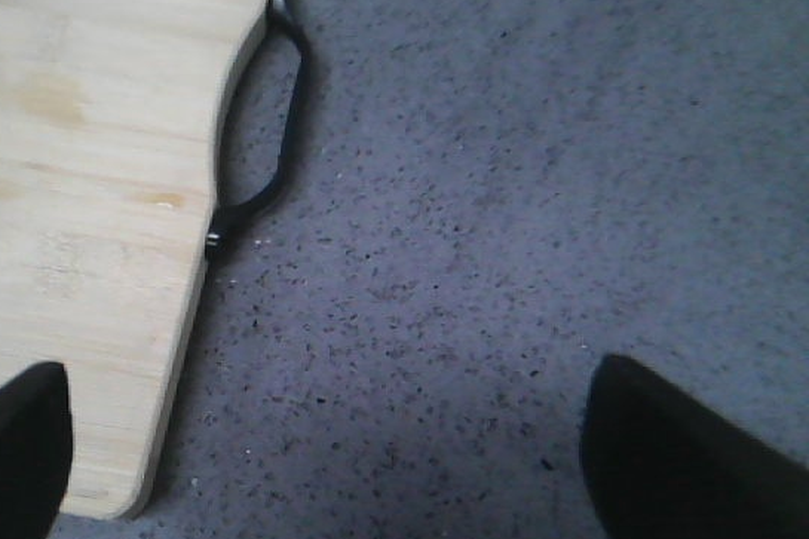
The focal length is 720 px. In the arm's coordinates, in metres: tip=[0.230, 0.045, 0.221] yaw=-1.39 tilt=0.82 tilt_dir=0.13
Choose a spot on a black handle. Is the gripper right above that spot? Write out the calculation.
Black handle: at (233, 217)
Where the gripper would land: (323, 485)
Error right in the image ≈ -0.029 m
Error up in the image ≈ 0.082 m
Image right, in the arm's axes = (cos(yaw), sin(yaw)) = (cos(-1.39), sin(-1.39)) = (0.180, -0.984)
Image up, in the arm's axes = (-sin(yaw), cos(yaw)) = (0.984, 0.180)
Move = error right × image right + error up × image up = -0.029 × (0.180, -0.984) + 0.082 × (0.984, 0.180) = (0.075, 0.043) m
New position = tip + move = (0.230, 0.045) + (0.075, 0.043) = (0.305, 0.088) m
Length of the move = √(0.075² + 0.043²) = 0.086 m
Lined up (within 0.02 m)? 0.086 ≥ 0.02, so no
